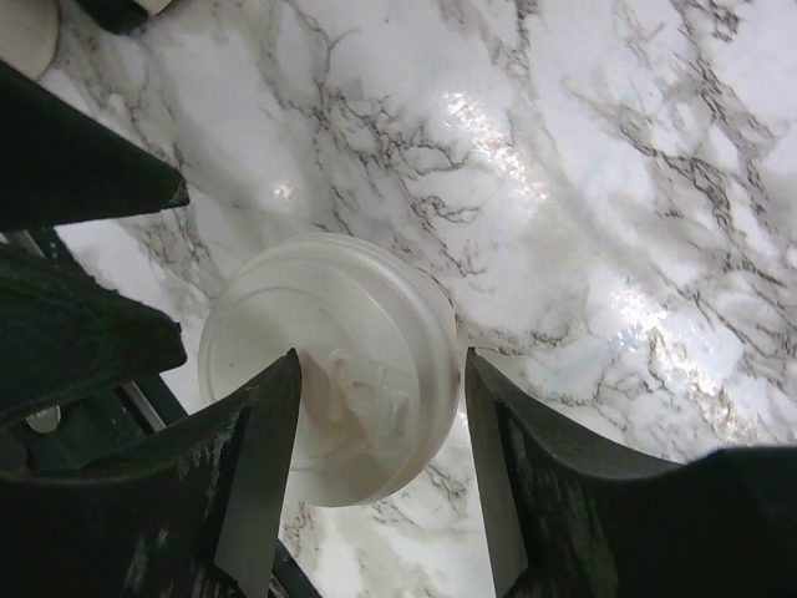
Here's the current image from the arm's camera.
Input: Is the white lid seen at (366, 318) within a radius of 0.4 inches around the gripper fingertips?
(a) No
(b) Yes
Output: (a) No
